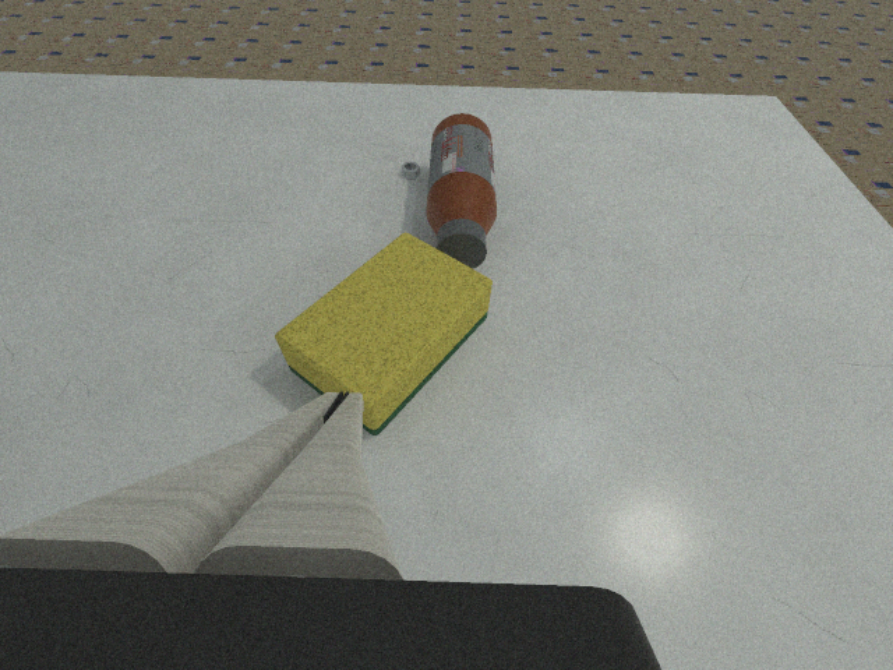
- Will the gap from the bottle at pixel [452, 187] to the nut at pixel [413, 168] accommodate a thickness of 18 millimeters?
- no
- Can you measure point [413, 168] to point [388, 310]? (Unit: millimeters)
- 171 millimeters
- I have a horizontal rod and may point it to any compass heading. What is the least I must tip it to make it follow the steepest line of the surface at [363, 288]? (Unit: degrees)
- 0°
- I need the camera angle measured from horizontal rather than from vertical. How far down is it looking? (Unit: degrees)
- 54°
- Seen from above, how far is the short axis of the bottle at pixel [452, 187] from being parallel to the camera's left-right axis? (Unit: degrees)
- 1°
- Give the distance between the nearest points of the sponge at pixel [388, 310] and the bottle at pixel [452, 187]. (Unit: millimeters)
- 4 millimeters
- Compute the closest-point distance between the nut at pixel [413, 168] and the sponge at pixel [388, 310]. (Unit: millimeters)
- 97 millimeters
